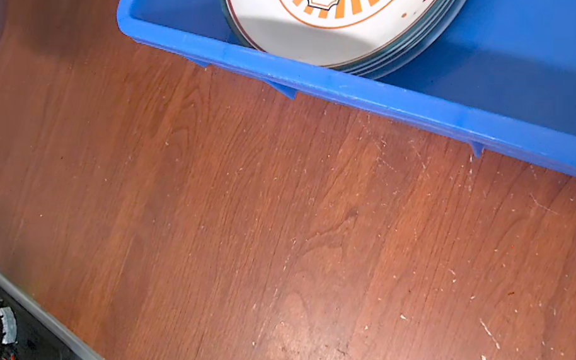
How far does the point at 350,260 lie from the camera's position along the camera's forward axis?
31.3 cm

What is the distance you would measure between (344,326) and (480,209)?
126mm

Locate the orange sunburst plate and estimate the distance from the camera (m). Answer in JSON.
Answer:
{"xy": [358, 16], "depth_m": 0.296}

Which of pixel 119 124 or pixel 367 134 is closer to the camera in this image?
pixel 367 134

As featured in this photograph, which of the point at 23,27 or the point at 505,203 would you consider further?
the point at 23,27

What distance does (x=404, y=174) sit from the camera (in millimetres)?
300

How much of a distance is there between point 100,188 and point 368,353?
1.031 feet

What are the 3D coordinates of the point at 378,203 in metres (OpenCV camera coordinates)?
(0.068, 0.016, 0.308)

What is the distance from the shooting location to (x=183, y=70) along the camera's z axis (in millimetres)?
428

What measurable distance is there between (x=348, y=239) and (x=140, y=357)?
0.729 feet

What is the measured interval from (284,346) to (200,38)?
0.22 m

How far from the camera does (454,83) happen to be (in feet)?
0.93

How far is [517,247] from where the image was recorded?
0.25 m

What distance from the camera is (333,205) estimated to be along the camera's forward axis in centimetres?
32.6

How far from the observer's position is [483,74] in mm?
275

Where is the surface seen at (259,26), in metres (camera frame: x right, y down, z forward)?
(-0.019, -0.109, 0.328)

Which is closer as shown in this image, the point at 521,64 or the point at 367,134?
the point at 521,64

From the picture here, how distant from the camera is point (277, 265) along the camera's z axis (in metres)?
0.34
